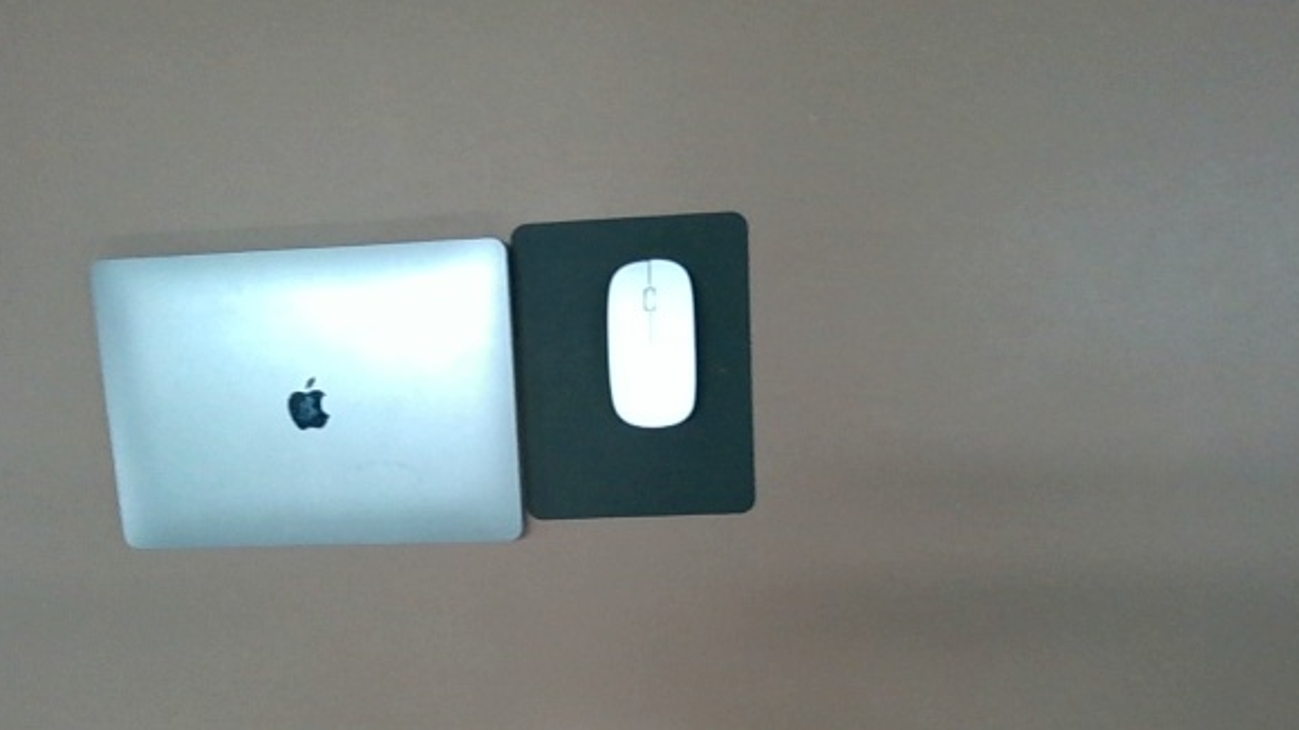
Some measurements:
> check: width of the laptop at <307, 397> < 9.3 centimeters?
No
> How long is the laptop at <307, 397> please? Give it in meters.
Best guess, 0.305 meters.
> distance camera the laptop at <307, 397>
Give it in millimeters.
About 619 millimeters.
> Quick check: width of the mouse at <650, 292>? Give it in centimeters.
Around 5.9 centimeters across.
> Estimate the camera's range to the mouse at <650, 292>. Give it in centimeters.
It's roughly 58.6 centimeters from the lens.
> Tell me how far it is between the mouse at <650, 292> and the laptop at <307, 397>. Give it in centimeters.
That's roughly 25.6 centimeters.
